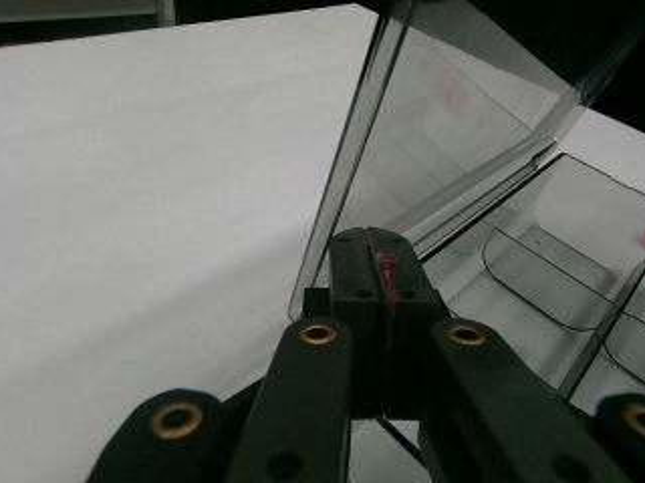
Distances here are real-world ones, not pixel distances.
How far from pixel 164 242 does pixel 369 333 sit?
9.29 inches

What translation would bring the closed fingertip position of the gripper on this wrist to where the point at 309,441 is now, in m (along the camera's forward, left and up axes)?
(-0.062, 0.011, -0.016)

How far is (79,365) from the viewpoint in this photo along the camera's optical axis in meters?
0.180

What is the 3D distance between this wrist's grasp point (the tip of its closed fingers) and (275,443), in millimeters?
66

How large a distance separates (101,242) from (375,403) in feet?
0.718

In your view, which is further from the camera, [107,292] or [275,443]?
[107,292]

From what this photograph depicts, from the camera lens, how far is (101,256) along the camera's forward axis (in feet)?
0.793

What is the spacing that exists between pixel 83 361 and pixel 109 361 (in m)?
0.011

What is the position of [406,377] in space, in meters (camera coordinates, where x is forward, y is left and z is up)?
(0.082, -0.016, -0.026)

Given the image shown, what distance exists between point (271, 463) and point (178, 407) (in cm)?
1.7

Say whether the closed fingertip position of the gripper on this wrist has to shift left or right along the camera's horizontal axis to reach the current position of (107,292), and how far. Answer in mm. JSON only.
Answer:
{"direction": "left", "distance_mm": 119}

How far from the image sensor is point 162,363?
207 mm

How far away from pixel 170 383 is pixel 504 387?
0.176 metres

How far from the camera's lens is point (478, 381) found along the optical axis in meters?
0.062

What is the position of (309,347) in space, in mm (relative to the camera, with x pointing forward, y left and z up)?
(70, 2, -17)

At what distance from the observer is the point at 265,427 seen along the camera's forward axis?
5.4 centimetres

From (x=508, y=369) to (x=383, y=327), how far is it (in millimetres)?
24

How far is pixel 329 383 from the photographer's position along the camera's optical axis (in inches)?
2.43

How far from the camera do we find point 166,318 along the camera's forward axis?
23.3cm

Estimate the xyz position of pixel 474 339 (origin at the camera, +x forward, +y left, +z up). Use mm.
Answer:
(73, -26, -16)

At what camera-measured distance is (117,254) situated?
250 millimetres

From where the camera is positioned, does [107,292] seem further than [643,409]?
Yes

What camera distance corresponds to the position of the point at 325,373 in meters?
0.064
